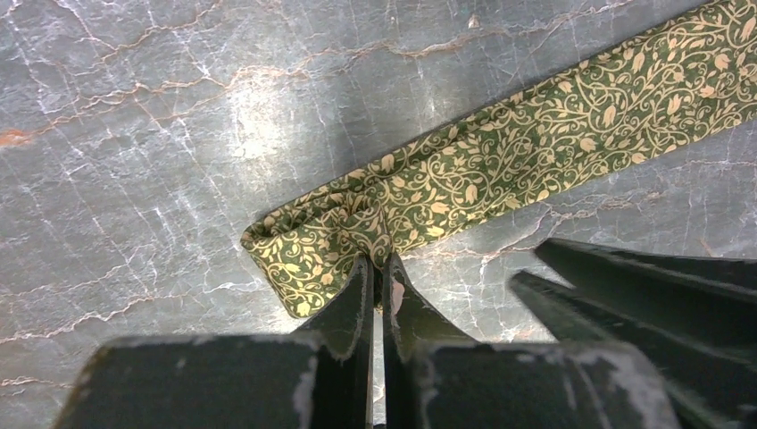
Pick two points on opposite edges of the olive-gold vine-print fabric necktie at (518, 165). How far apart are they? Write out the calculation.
Actual size ≈ 4.6 cm
Endpoints: (491, 105), (535, 200)
Size in the image = √((535 − 491)² + (200 − 105)²) = 105 px
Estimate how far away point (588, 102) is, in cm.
15.1
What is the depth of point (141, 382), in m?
0.032
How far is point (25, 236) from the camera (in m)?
0.164
